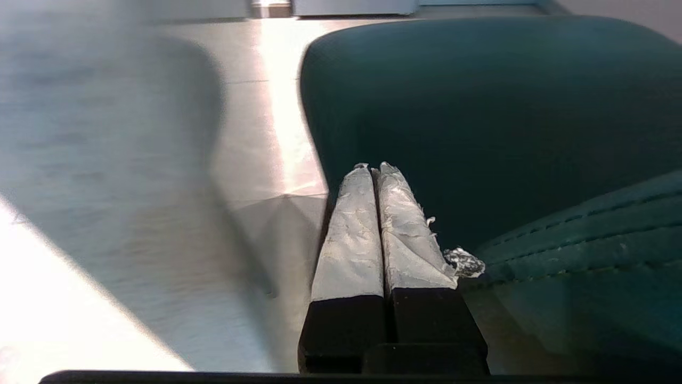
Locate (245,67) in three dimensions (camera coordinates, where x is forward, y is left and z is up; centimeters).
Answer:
(139.5, 39.6, 52.0)

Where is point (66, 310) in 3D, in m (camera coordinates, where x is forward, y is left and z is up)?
(0.753, 0.612, -0.254)

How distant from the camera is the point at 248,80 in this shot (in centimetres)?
134.8

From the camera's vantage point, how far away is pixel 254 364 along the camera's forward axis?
0.674 meters

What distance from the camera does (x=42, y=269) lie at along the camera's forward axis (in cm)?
81.1

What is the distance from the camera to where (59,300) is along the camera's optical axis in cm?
76.6

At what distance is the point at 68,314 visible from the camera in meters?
0.747

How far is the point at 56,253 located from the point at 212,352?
0.492 m

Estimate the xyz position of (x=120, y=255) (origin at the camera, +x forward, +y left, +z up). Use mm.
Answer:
(768, 501, -135)

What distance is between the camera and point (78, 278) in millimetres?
802

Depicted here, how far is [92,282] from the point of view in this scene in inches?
31.13

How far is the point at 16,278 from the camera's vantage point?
79.1cm

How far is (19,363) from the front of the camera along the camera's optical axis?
680 millimetres
